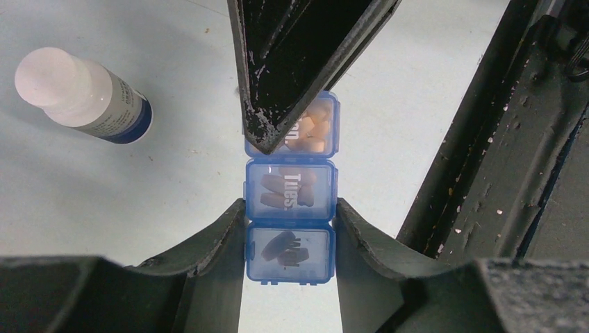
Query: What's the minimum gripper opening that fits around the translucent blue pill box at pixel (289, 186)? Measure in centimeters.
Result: 2.5 centimeters wide.
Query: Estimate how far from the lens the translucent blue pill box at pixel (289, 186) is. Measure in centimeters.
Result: 12.4 centimeters or so.
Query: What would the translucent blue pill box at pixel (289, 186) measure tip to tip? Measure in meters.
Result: around 0.039 meters
